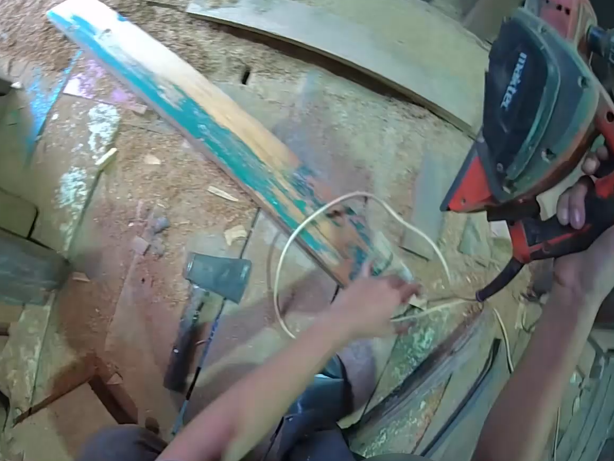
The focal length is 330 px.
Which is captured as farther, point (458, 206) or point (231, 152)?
point (231, 152)

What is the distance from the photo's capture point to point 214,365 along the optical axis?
0.542 m

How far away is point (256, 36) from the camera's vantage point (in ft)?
1.958

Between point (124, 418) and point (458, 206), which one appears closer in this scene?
point (458, 206)

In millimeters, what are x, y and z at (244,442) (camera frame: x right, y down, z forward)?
(-50, 206, 265)

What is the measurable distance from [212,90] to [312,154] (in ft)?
0.727

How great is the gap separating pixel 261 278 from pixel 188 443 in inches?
14.25

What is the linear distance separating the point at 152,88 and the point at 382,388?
726 mm

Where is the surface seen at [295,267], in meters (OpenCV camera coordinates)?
(-0.021, 0.068, 0.594)

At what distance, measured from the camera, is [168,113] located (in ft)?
1.696

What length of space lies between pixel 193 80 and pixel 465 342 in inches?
28.49

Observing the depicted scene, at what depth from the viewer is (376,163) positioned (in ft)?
2.145

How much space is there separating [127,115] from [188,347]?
0.466m

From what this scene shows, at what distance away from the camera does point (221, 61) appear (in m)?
0.603

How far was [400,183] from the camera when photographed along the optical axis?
2.103 feet

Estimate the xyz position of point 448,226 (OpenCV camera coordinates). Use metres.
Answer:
(0.303, -0.010, 0.649)

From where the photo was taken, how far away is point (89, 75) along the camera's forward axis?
530 mm

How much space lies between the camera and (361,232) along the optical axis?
1.850 feet

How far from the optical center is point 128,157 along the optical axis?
1.775 ft

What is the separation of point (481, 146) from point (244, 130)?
1.297 ft
